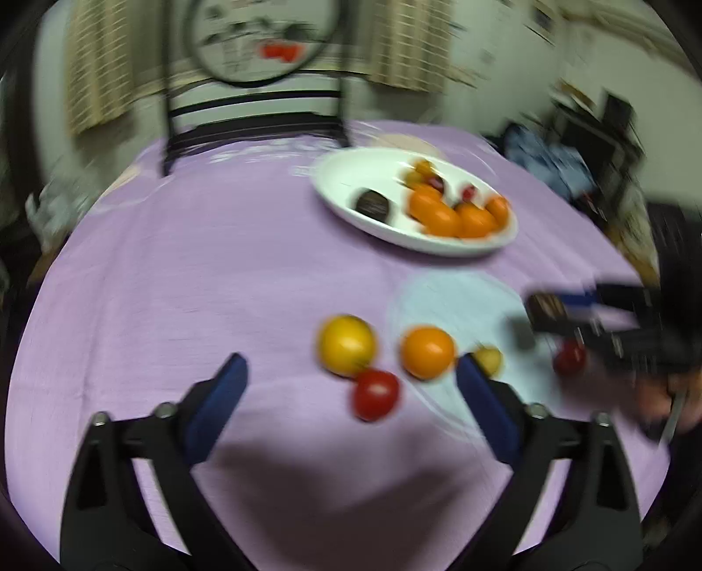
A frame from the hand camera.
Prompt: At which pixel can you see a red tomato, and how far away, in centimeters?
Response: <376, 394>, 13.3 cm

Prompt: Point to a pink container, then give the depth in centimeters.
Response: I'd need a view that shows the pink container, and this one doesn't.

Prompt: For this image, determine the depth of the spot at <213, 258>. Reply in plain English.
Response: Maybe 22.2 cm.

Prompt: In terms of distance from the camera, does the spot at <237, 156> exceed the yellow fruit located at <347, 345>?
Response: Yep

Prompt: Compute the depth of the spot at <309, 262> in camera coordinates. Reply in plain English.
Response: 23.2 cm or so.

